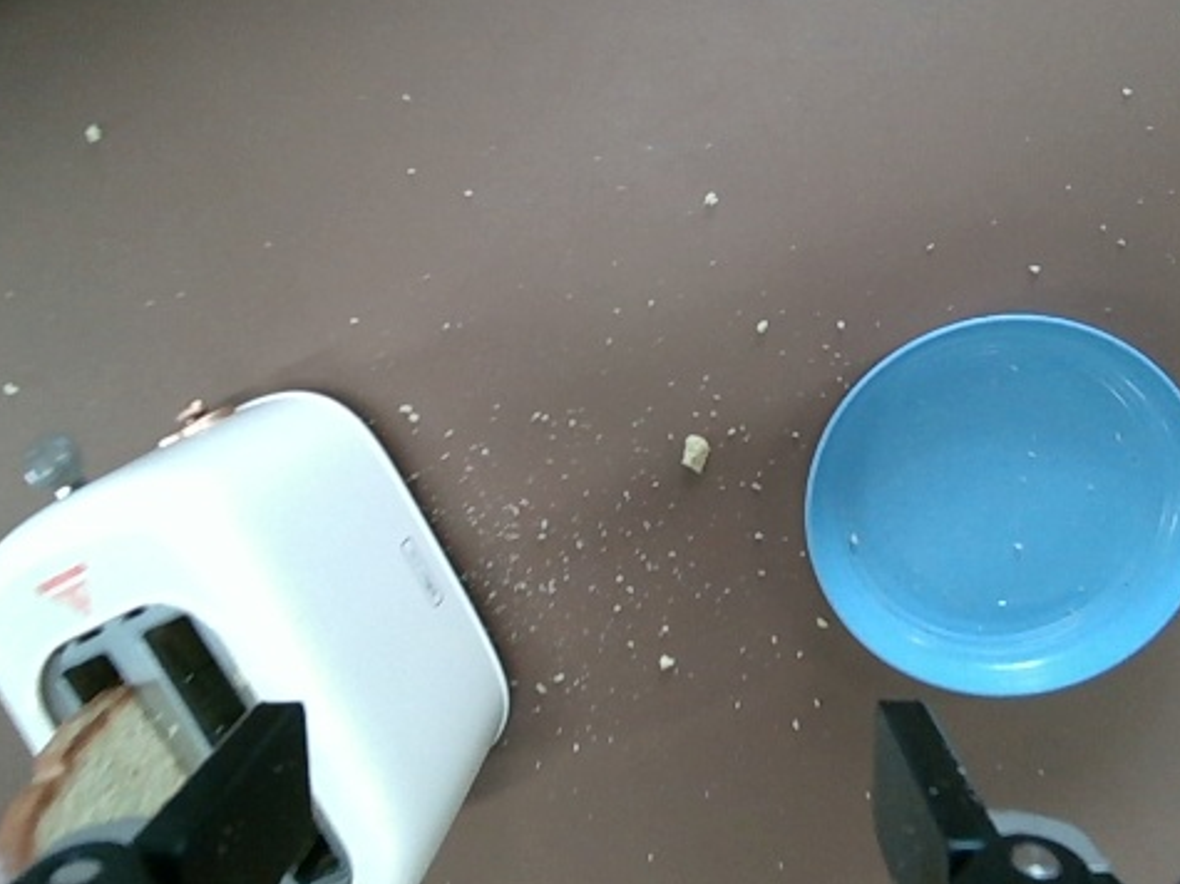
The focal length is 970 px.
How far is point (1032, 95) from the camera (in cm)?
45.9
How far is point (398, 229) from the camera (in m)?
0.50
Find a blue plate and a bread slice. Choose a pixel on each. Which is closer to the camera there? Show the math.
Blue plate: pixel (1009, 510), depth ≈ 49.1 cm
Bread slice: pixel (105, 768), depth ≈ 36.3 cm
Compare the depths: 36.3 < 49.1
Closer: bread slice
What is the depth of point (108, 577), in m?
0.37
